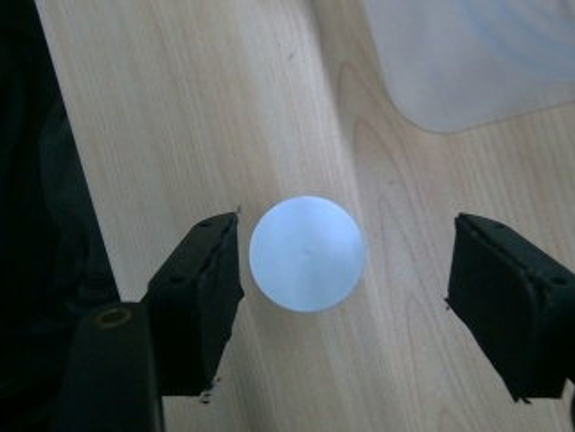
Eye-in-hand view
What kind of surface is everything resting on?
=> It's a light-coloured surface with a wood-grain pattern.
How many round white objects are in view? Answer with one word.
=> One
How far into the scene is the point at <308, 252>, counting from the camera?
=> 5.3 inches
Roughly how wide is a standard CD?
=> A standard CD is about 12 centimetres across.
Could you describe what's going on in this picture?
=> A round white object sits between the black jaws of a gripper, seen from above on a pale wood-grain surface. Part of a translucent plastic item shows at the upper right, and something dark, like fabric, fills the left edge.
